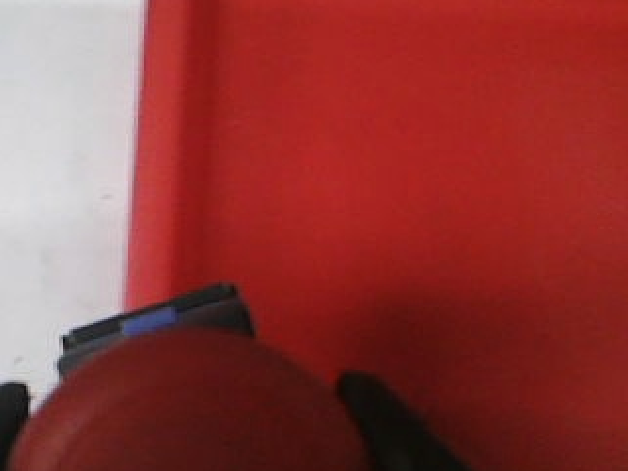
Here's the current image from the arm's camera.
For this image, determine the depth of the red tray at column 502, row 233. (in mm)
In camera coordinates, the red tray at column 502, row 233 has a depth of 319 millimeters.
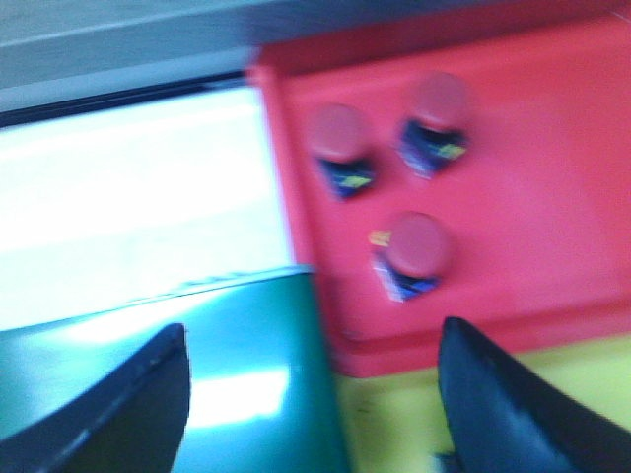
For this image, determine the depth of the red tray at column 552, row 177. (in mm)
In camera coordinates, the red tray at column 552, row 177 has a depth of 361 millimeters.
